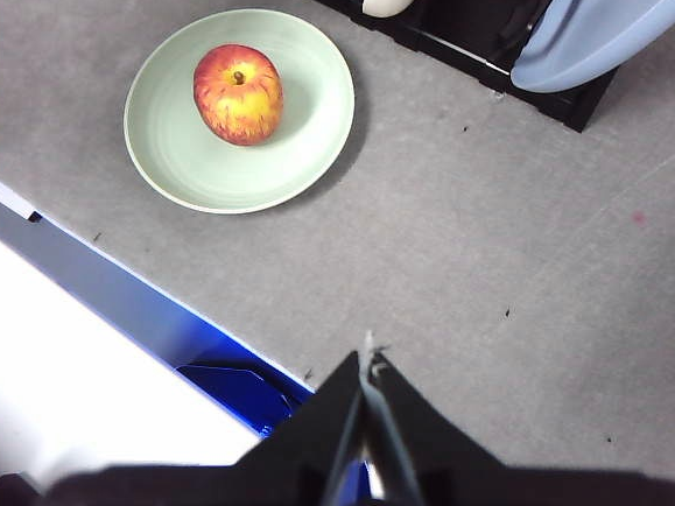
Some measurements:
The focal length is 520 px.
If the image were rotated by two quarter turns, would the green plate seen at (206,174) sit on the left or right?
Right.
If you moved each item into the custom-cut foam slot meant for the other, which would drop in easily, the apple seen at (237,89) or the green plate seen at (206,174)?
The apple.
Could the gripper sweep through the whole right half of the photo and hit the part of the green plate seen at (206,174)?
No.
